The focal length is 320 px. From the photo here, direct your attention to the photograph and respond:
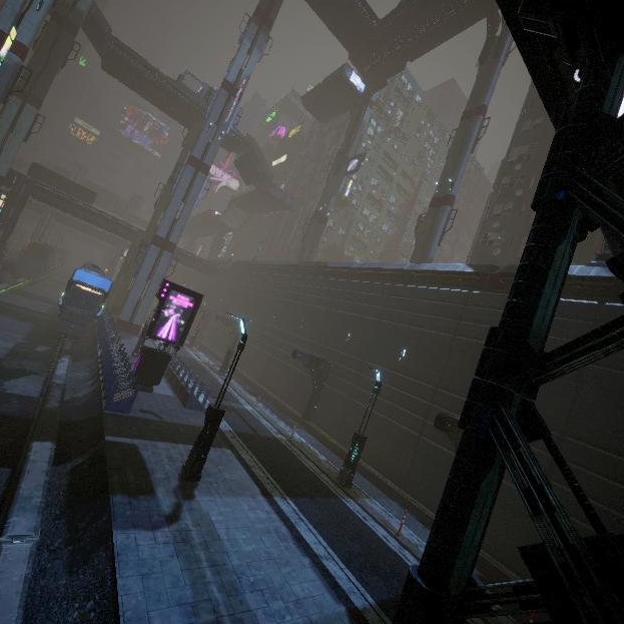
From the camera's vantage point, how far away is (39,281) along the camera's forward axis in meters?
53.3

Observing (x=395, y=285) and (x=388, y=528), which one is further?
(x=395, y=285)

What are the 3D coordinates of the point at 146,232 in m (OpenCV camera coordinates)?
(-21.00, -10.05, 40.82)

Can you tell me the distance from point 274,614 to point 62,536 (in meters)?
5.46

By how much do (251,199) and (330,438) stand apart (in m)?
48.8

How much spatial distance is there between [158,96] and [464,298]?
4608 cm

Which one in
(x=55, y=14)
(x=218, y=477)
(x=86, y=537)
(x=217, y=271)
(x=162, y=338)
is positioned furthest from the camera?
(x=217, y=271)

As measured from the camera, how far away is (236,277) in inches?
1869

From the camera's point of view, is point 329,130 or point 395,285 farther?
point 329,130

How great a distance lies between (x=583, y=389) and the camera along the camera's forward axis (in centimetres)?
1348

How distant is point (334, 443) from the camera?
21595 millimetres

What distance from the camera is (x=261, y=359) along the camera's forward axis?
34282 mm

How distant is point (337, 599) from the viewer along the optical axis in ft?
26.2

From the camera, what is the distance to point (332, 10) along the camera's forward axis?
36112mm

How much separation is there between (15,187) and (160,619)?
51.2m

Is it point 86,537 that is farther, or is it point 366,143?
point 366,143

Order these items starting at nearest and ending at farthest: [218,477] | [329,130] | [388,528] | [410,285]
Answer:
1. [218,477]
2. [388,528]
3. [410,285]
4. [329,130]

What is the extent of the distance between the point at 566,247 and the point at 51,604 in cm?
1088

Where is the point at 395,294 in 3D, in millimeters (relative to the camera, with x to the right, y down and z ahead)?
(5977, -1230, 23058)

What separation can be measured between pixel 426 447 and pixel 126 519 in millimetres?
14569

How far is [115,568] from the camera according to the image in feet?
21.5

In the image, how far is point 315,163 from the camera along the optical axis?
64.3 metres

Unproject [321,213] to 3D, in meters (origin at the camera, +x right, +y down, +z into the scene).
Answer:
(1.18, -13.05, 42.65)
